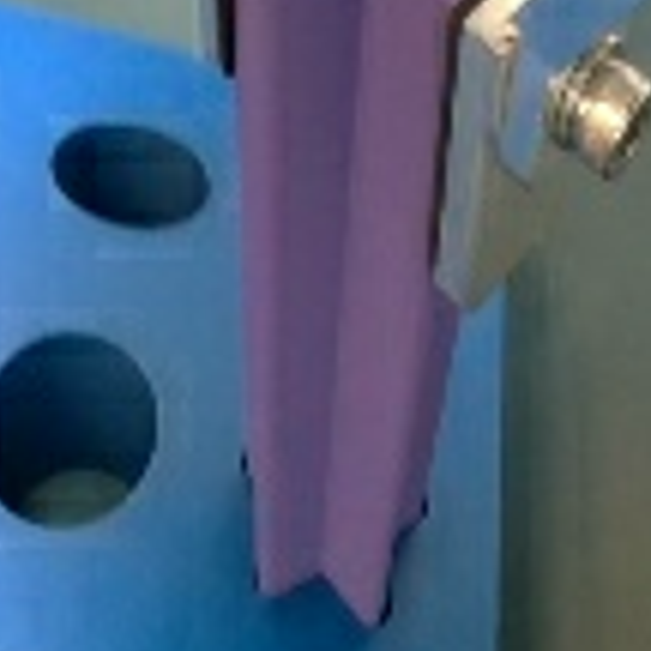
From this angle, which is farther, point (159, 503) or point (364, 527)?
point (159, 503)

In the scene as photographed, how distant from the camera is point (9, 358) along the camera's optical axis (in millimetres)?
234

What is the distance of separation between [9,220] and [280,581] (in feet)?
0.36

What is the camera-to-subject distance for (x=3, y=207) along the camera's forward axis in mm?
256

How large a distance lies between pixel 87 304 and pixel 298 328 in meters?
0.11

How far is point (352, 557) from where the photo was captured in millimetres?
197

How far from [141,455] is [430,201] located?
15.4cm

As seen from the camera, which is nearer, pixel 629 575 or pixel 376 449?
pixel 376 449

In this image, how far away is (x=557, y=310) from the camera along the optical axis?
0.30 metres

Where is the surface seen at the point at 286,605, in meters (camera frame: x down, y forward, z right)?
(0.048, 0.214, -0.009)

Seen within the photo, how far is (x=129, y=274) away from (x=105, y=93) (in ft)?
0.18

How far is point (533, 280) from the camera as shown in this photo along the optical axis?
0.31 metres

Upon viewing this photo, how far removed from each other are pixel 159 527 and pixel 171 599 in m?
0.01

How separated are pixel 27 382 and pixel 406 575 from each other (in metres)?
0.10

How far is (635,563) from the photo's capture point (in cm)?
23.9

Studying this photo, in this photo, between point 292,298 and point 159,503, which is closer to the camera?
point 292,298

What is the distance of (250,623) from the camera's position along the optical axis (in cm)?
21.1

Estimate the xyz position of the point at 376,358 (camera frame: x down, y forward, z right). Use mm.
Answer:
(4, 154, 8)

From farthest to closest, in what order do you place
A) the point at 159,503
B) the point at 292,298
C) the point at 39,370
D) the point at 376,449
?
the point at 39,370 > the point at 159,503 > the point at 376,449 > the point at 292,298

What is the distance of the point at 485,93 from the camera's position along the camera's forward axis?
0.11 metres

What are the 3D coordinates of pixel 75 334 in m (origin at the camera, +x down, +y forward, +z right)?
(0.002, 0.241, -0.064)

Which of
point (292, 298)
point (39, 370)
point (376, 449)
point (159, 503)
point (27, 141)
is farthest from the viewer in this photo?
point (27, 141)

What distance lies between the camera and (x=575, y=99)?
10.5cm
